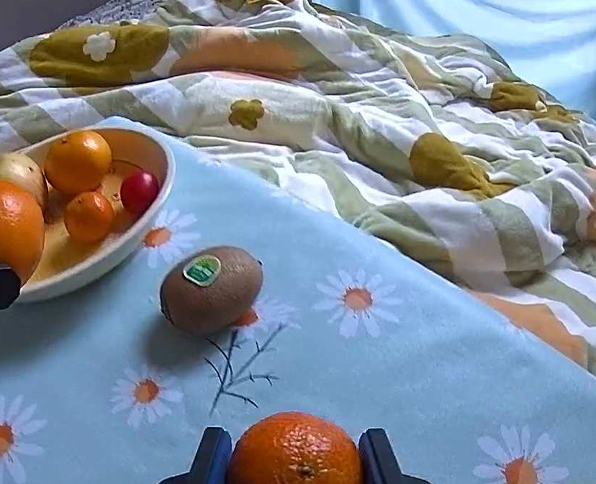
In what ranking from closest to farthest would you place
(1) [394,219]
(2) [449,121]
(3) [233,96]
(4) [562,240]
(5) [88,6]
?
(1) [394,219]
(4) [562,240]
(3) [233,96]
(2) [449,121]
(5) [88,6]

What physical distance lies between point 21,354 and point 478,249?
48.3cm

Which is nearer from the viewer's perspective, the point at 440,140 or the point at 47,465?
the point at 47,465

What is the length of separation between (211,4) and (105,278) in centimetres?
99.8

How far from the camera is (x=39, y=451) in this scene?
197mm

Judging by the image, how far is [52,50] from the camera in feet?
2.780

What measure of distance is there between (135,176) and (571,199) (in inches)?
24.03

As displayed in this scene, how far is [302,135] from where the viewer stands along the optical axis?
738 mm

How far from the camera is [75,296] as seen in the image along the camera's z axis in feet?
0.910

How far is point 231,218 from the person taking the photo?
33.3 centimetres

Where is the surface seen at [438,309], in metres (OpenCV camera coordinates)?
(0.091, 0.042, 0.275)

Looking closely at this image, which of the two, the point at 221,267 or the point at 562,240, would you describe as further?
the point at 562,240

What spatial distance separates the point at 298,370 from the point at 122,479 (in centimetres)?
11.5

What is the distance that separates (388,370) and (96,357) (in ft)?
0.578

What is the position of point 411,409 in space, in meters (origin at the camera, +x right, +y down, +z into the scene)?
(0.063, 0.090, 0.224)

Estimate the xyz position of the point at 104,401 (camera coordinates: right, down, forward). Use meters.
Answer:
(-0.111, 0.087, 0.222)

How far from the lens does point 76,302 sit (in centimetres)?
27.4

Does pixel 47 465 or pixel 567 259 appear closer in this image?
pixel 47 465

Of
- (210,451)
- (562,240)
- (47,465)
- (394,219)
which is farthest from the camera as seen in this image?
(562,240)

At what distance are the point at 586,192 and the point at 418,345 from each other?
1.836 ft

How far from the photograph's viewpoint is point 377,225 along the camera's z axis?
0.511 m

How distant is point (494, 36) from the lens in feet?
3.981

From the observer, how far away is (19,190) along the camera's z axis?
0.167 m
